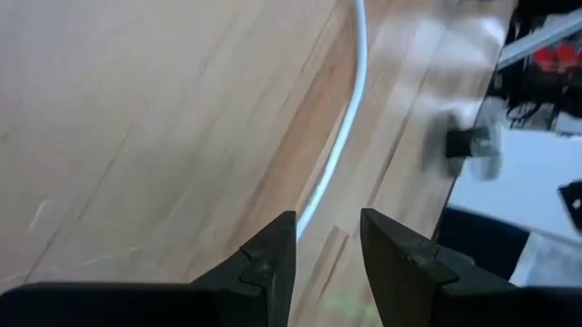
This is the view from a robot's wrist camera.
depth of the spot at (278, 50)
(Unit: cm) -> It's 11 cm away.
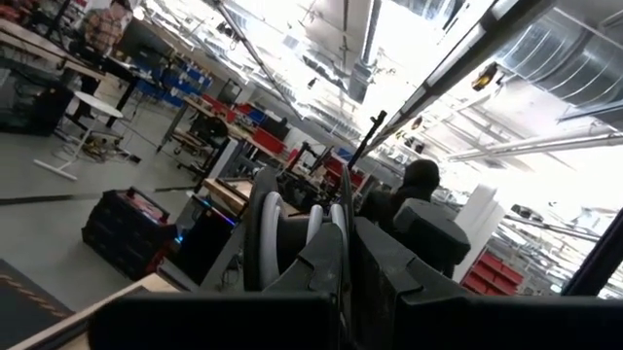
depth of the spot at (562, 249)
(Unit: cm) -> It's 472 cm away.
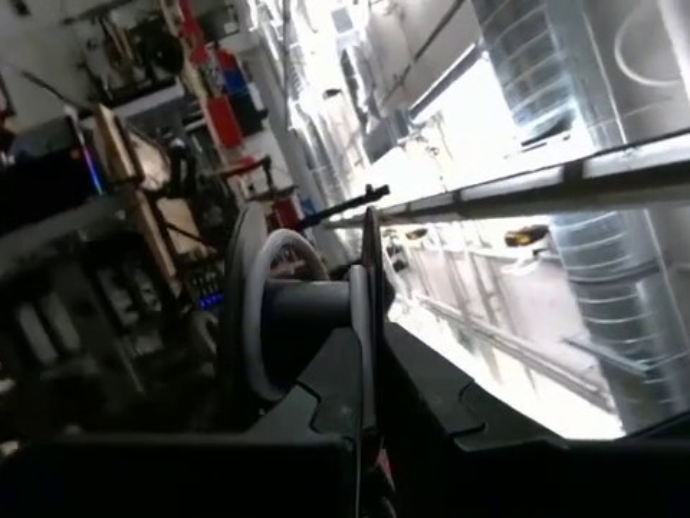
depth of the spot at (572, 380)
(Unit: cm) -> It's 355 cm away.
